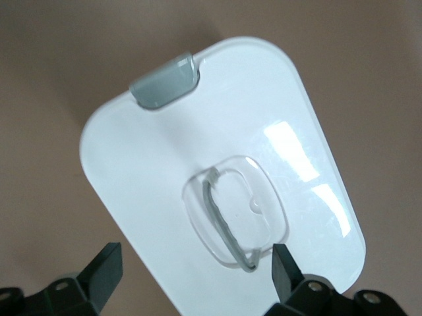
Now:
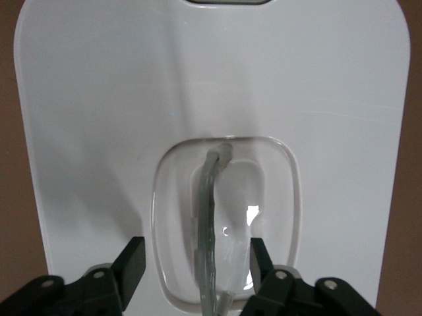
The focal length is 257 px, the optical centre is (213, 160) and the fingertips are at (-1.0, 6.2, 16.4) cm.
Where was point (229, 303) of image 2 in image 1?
[258, 254]
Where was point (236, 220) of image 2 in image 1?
[240, 207]
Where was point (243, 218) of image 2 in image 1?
[244, 204]
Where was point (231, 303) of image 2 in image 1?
[260, 254]
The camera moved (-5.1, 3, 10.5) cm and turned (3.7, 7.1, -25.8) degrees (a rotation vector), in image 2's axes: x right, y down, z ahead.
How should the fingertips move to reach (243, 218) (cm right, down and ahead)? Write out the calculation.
Same point in image 1: (244, 204)
Lens distortion: small
Without the rotation = (244, 204) rotated by (-3.7, -7.1, 25.8) degrees = (187, 223)
Shift in x = 187 - 243 = -56 px
Pixels from centre = 187 - 213 = -26 px
Depth = (focal length * move right - pixels from centre * move ahead) / shift = (257 * (-5.1) - (-26) * 10.5) / (-56) = (-1310.7 - (-273)) / (-56) = -1037.7 / (-56) = 18.5 cm
Right of the camera = (x - centre x) * depth / focal length = (243 - 213) * 18.5 / 257 = 2.2 cm
Down from the camera = (y - centre y) * depth / focal length = (218 - 160) * 18.5 / 257 = 4.2 cm
Offset = (right, down, depth) - fingertips = (2.2, 4.2, 18.5) - (-1.0, 6.2, 16.4) = (3.2, -2.0, 2.1) cm
Would the fingertips close on that exact spot? no
